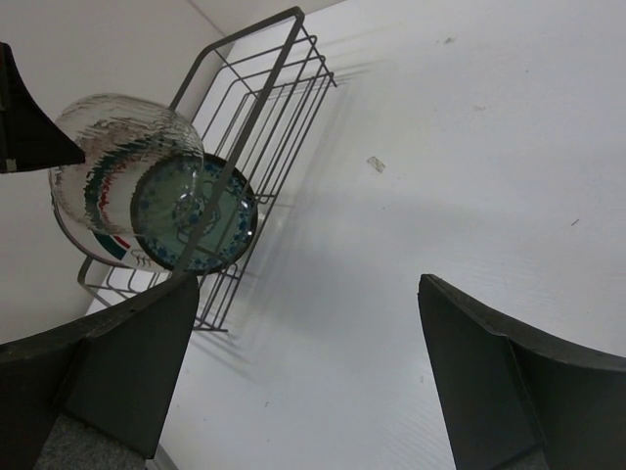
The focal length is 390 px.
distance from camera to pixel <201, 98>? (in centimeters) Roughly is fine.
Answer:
about 85 centimeters
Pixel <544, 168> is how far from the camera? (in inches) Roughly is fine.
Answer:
about 12 inches
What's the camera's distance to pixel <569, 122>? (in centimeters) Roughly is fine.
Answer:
about 31 centimeters
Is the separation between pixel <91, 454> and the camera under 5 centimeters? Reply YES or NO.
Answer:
NO
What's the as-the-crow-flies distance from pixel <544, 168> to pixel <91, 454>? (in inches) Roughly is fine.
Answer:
about 13 inches
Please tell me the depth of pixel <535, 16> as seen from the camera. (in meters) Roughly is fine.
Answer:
about 0.37 meters
